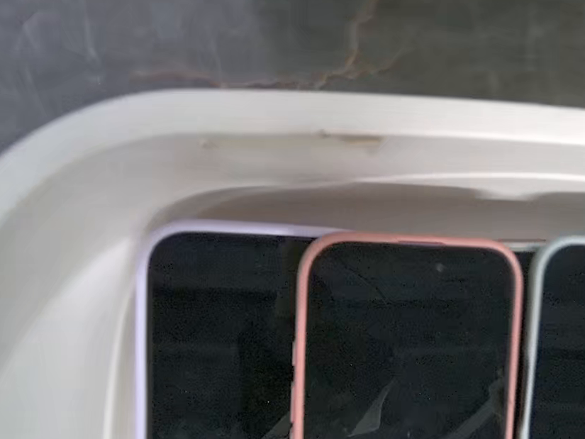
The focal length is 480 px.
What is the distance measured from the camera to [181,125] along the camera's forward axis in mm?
114

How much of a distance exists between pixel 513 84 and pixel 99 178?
15.4cm

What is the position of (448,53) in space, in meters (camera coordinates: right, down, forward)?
(0.063, -0.063, 0.189)

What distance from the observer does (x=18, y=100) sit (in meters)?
0.198

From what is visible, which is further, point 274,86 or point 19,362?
point 274,86

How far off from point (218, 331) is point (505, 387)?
0.099 metres

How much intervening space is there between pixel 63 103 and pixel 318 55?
90mm

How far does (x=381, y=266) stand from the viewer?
154 mm

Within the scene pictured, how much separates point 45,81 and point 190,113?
10.5cm

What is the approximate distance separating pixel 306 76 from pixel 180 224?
7.2 cm

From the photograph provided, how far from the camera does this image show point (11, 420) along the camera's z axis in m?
0.137

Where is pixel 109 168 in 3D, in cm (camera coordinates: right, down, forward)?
(-3.8, -1.0, 12.3)

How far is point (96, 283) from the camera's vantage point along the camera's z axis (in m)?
0.159

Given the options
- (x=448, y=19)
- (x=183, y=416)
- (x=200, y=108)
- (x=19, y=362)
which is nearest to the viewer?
(x=200, y=108)

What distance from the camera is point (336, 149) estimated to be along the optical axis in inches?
4.93

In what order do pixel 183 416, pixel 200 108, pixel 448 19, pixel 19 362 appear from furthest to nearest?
pixel 448 19, pixel 183 416, pixel 19 362, pixel 200 108

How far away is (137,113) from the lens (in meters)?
0.115

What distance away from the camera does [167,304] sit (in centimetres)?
16.3

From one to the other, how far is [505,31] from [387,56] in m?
0.050

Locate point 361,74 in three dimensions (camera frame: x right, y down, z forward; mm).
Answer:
(29, -52, 192)

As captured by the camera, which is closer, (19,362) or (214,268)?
(19,362)

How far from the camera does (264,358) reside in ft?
0.523

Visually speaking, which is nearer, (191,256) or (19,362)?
(19,362)
